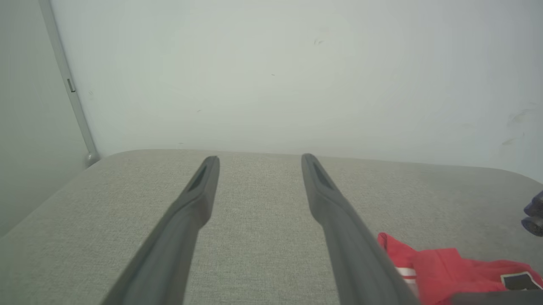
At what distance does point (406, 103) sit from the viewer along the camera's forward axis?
2.017 ft

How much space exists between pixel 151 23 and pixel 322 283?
64.3cm

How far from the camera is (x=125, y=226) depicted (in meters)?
0.274

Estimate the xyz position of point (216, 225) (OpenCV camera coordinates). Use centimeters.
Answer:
(-7.3, 10.9, 28.5)

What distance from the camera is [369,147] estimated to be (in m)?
0.677

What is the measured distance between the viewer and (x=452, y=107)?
623mm

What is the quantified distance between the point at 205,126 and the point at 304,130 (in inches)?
11.92

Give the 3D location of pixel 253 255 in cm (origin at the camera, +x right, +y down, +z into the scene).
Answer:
(-2.0, 13.3, 25.0)

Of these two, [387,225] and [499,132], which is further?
[499,132]

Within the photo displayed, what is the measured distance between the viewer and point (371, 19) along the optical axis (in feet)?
1.684

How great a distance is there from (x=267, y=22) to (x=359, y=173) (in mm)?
420

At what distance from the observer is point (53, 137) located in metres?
0.518

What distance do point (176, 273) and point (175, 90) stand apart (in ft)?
2.004

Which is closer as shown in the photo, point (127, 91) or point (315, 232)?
point (315, 232)

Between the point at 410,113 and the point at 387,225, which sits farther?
the point at 410,113

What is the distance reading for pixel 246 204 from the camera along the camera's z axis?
0.325 meters

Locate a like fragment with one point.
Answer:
[515,281]

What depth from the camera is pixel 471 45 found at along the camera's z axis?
542mm
